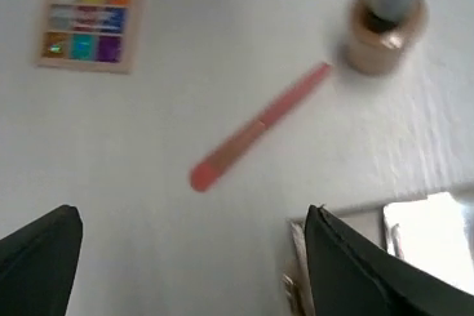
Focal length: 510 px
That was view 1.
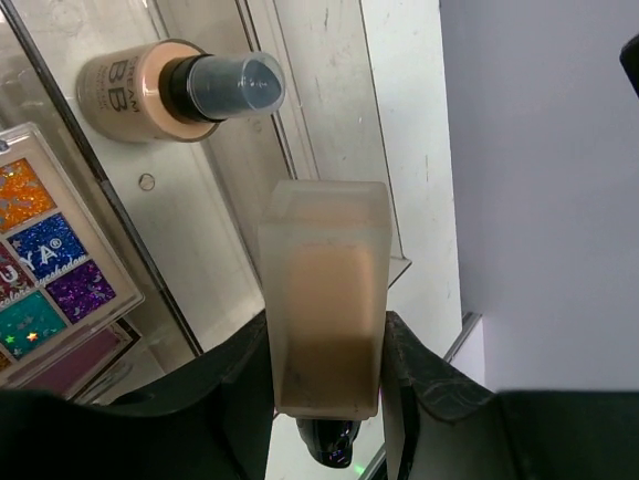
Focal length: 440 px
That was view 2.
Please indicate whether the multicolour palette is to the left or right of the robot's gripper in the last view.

left

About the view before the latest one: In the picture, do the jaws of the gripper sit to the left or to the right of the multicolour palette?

right

